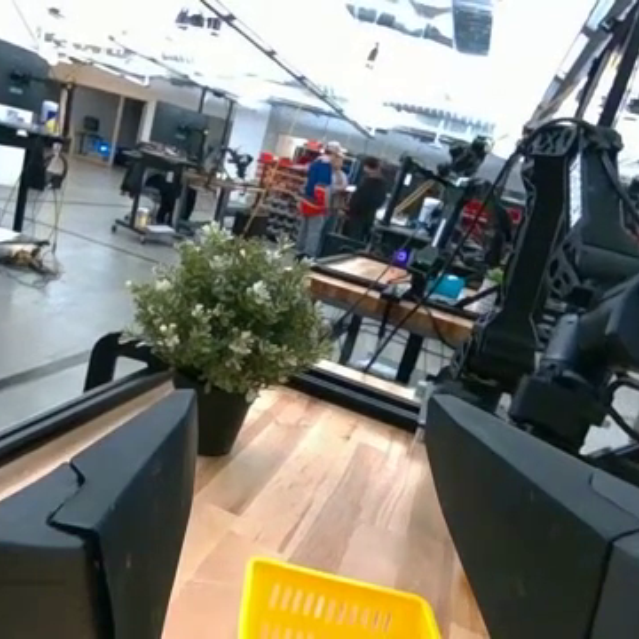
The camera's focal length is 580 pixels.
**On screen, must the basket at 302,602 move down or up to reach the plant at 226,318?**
up

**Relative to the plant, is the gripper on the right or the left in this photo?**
right

